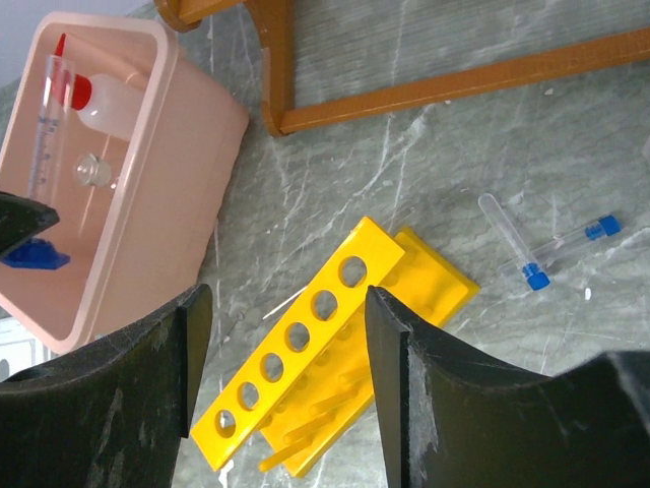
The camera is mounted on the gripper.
Query: To get my fingers lined up with the pink tub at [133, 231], which way and how far do I move sideways? Measure in m. Round it.
Result: 0.14 left
Query: remaining TCP advance to the pink tub? Measure in m. Round it. Leave out the unit.
Result: 0.16
Query: How far is the yellow holed rack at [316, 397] from the end of the gripper fingers? Measure in m. Round it. Leave out the unit.
Result: 0.27
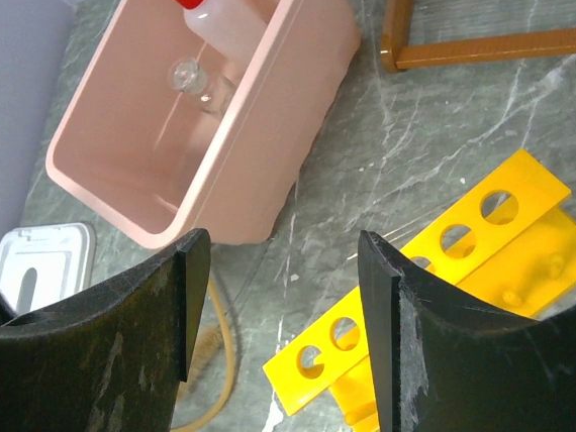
Query: To get my fingers lined up with the yellow holed rack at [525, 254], which way and how far do I move sideways? Measure in m. Round it.
Result: 0.17 right
Query: remaining TCP advance to the yellow holed rack? Measure in m. Round it. Leave out the unit.
Result: 0.09
Query: How far is the pink tub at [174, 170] from the end of the gripper fingers? Measure in m. Round it. Leave out the unit.
Result: 0.41
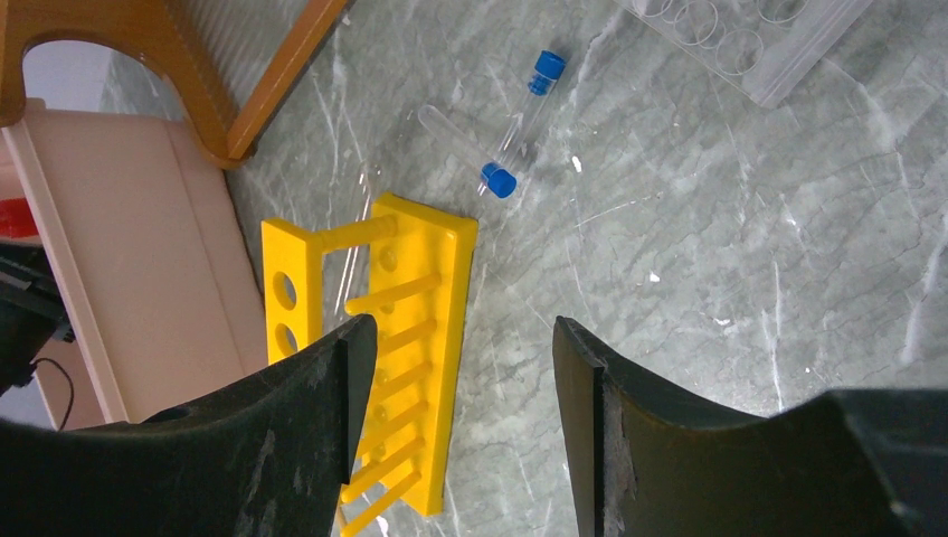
Query: To get my fingers lined up with the yellow holed rack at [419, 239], which way and how far do I move sideways? Measure in m. Round it.
Result: 0.03 left
Query: remaining TCP advance to the yellow holed rack? Measure in m. Round it. Leave out the unit.
Result: 0.12
